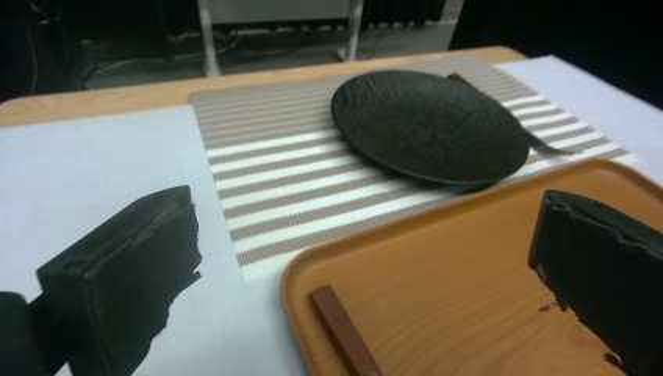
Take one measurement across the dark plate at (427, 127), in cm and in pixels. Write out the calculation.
True size ≈ 20.3 cm
Edges: (333, 98), (526, 156)
Size in pixels = √((526 − 333)² + (156 − 98)²) = 202 px
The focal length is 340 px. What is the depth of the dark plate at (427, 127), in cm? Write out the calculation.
Distance = focal length × true size / size in pixels = 340 × 20.3 / 202 = 34.2 cm
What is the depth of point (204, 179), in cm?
29.4
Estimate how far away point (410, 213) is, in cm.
28.7
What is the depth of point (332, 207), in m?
0.285
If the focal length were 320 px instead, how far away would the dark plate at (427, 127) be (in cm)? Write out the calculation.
Distance = focal length × true size / size in pixels = 320 × 20.3 / 202 = 32.2 cm
